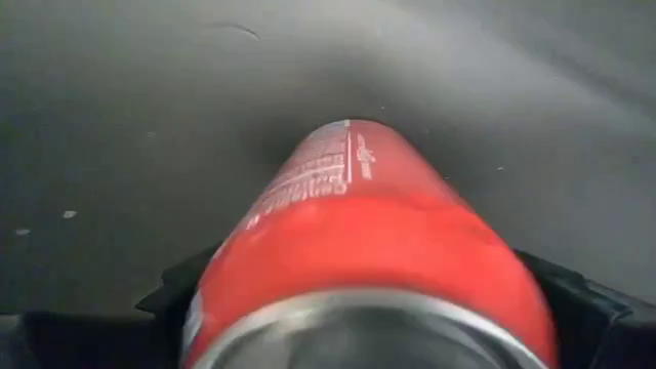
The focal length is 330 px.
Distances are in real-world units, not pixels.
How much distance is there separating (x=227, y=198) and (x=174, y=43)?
0.077 meters

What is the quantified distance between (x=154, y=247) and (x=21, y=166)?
7.9 centimetres

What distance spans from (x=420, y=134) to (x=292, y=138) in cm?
6.1

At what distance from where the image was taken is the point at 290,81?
152 mm

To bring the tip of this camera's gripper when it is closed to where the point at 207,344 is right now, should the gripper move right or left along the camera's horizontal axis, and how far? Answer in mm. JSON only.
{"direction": "left", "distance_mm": 31}

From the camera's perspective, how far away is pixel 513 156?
157 mm

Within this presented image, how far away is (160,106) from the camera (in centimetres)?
15.9

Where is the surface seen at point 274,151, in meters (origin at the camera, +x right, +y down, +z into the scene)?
(-0.027, -0.017, 0.163)

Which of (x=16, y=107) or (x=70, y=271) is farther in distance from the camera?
(x=70, y=271)

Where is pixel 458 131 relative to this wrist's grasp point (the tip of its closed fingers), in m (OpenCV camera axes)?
(0.050, -0.044, 0.045)

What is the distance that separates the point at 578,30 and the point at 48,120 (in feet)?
0.817

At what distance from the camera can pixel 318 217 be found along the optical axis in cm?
5.7

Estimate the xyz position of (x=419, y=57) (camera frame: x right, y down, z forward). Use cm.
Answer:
(4.0, -5.7, 14.5)

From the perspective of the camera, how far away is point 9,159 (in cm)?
17.2

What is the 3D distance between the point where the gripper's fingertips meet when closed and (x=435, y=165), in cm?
7.2

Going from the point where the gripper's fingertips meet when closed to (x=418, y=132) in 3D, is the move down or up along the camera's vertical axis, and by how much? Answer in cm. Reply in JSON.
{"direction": "up", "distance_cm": 4.4}

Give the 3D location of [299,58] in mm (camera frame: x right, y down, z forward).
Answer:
(-13, -57, 148)

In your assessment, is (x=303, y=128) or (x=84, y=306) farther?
(x=84, y=306)

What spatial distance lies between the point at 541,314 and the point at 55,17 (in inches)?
8.38

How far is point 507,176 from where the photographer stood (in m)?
0.160

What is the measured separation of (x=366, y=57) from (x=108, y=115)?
12.8 cm

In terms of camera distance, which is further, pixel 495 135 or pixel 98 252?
pixel 98 252

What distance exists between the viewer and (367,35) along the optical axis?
0.472 ft

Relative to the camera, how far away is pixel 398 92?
0.494 feet

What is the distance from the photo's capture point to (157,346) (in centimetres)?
5.7
